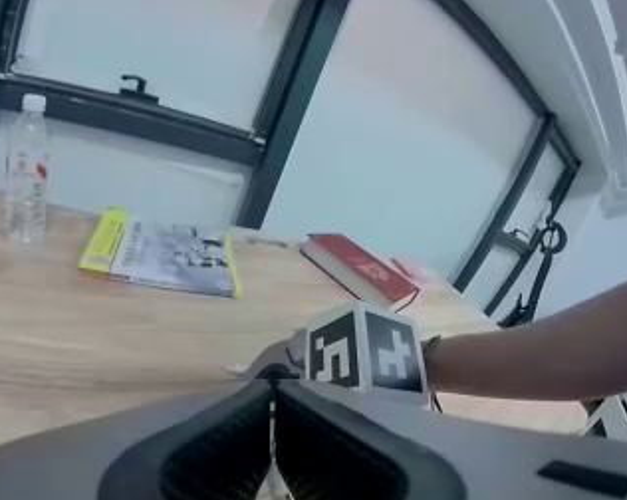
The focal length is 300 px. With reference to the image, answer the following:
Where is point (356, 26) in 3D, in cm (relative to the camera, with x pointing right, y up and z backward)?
(17.7, 80.3, -93.4)

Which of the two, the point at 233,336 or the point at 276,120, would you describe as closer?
the point at 233,336

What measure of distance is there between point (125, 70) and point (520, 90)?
1972mm

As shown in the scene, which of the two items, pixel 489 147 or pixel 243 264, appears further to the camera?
pixel 489 147

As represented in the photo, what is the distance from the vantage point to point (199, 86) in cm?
82.2

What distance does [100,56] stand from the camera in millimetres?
636

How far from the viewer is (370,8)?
0.92 meters

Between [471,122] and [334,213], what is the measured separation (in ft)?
2.97

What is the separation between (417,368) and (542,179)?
2697mm

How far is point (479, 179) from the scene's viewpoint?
5.627 ft

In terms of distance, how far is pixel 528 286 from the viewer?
102.12 inches

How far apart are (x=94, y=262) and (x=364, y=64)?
1106 millimetres

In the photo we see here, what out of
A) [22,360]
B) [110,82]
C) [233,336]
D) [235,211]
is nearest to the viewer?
[22,360]

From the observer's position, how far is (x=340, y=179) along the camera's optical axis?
4.097 feet

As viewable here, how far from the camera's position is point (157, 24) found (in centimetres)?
66.7

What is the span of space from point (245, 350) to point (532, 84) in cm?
207.7

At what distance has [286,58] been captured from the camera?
86.0 centimetres

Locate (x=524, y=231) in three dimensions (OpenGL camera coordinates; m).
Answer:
(1.836, 0.145, -2.384)

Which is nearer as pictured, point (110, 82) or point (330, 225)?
point (110, 82)

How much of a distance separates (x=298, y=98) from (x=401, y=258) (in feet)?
2.17

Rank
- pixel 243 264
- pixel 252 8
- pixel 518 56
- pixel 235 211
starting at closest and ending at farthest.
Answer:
pixel 243 264
pixel 252 8
pixel 235 211
pixel 518 56

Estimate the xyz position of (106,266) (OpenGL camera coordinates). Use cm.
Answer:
(-31.0, -2.9, -38.6)

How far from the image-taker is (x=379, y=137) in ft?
4.05
